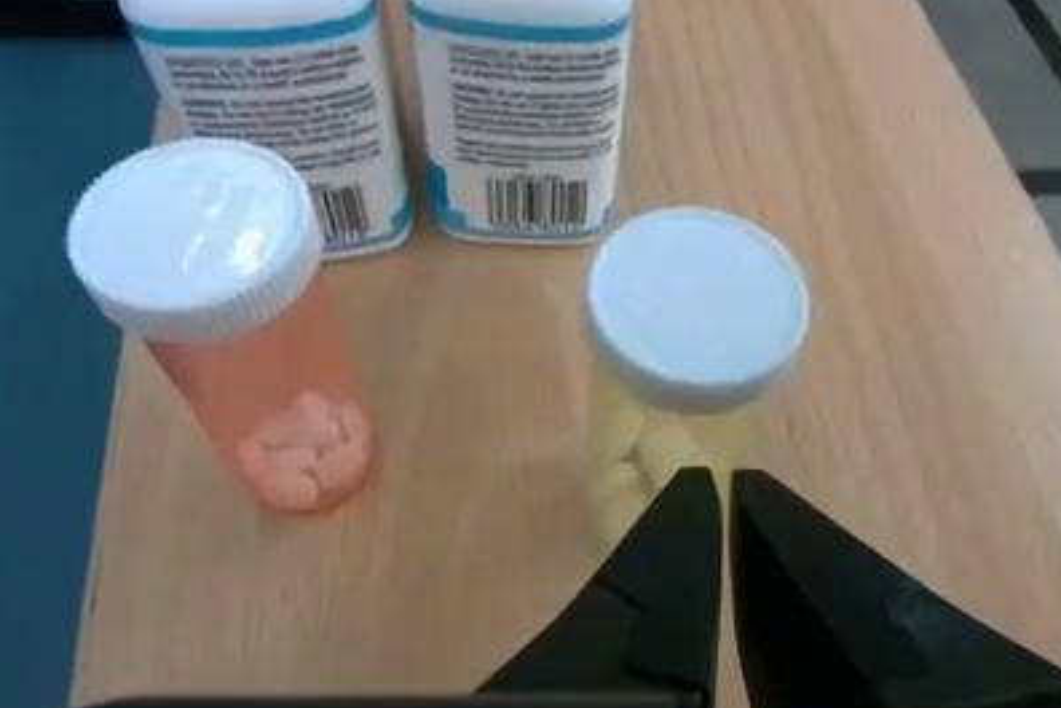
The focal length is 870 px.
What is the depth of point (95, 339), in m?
0.322
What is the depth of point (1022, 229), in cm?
19.9
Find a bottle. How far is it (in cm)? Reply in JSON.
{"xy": [194, 234], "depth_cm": 9.9}
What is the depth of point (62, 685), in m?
0.258
